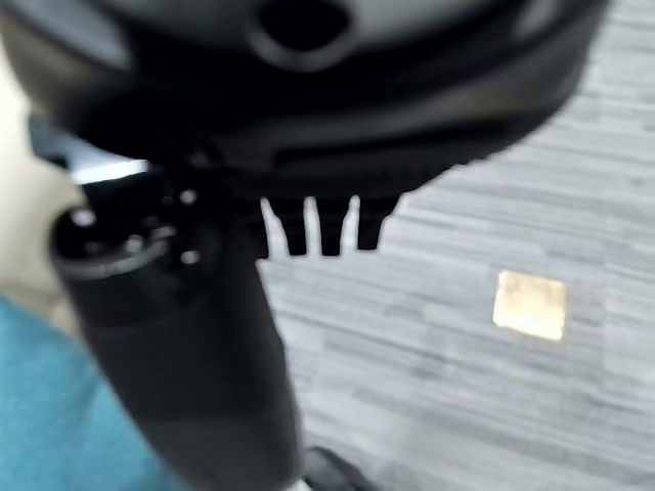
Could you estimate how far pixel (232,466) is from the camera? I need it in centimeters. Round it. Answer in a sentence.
Pixel (232,466) sits 9 cm from the camera.
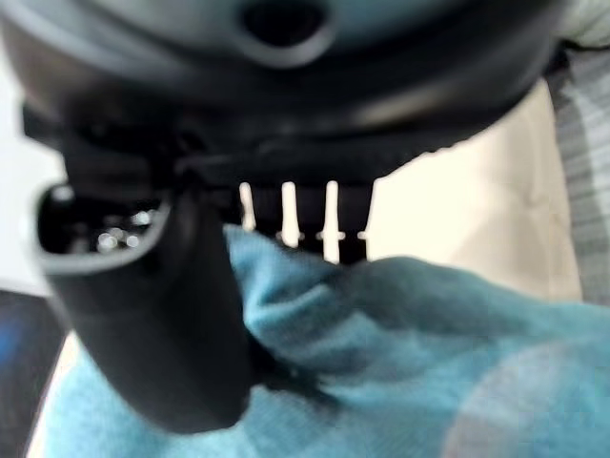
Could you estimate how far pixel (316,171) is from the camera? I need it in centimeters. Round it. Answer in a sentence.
Pixel (316,171) sits 8 cm from the camera.
